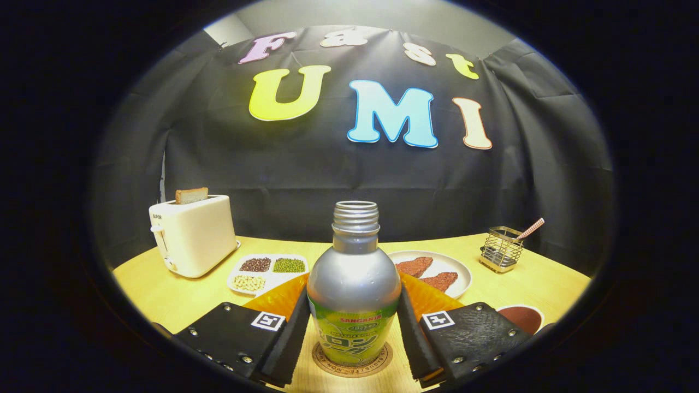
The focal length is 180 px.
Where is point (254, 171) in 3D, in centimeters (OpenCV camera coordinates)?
(-31.1, -11.6, 48.8)

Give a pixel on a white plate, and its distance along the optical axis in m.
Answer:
(461, 275), 0.251 m

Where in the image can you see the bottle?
[353,295]

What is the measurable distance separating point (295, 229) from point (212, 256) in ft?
0.961

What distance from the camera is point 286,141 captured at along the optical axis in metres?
0.489

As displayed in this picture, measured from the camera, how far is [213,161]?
0.463 meters

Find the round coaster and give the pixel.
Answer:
(327, 364)

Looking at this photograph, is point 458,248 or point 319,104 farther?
point 319,104

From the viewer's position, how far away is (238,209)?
496mm

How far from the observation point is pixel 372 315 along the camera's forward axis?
0.086 m

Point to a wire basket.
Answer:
(501, 250)

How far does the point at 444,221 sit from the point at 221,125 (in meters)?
0.892

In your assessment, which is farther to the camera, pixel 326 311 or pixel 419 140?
pixel 419 140

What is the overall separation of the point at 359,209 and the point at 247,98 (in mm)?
678

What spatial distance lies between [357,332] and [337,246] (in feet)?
0.229

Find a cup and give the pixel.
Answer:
(523, 316)

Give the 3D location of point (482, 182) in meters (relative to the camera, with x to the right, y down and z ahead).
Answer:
(0.519, -0.100, 0.586)

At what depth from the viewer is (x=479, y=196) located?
0.590 m

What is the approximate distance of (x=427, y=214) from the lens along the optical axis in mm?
563

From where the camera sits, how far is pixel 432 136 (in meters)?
0.539

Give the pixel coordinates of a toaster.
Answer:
(194,234)

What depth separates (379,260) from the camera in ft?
0.340

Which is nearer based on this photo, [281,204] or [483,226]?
[281,204]
